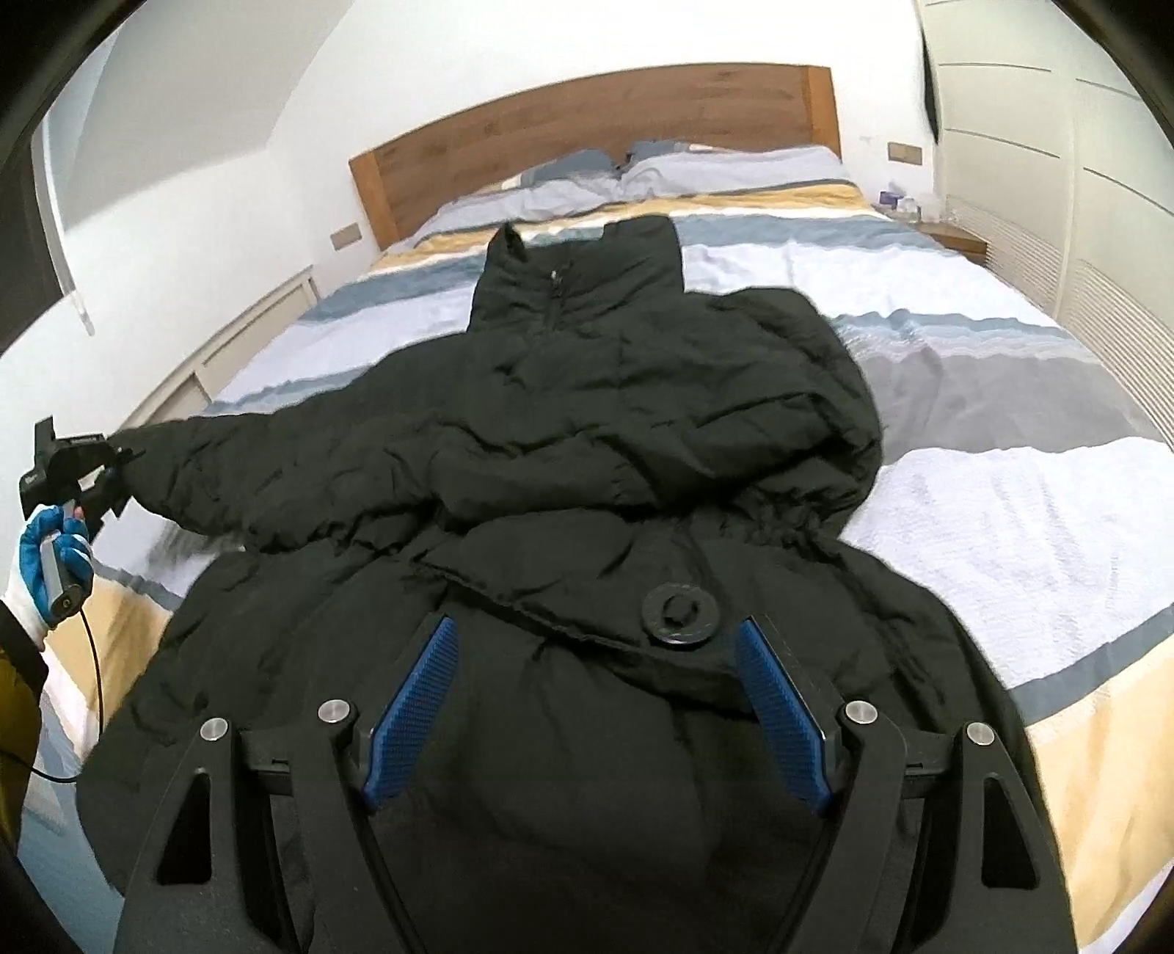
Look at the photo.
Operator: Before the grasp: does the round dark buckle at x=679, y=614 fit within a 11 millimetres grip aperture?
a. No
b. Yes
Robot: a
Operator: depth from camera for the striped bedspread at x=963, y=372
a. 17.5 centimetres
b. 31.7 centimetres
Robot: b
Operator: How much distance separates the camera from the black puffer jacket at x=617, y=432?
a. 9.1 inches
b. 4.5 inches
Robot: a
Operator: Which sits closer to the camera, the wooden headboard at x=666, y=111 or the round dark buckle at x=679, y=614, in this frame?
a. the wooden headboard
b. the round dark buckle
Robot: b
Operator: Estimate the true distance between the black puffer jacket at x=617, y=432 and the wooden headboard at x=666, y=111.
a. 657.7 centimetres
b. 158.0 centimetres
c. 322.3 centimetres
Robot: b
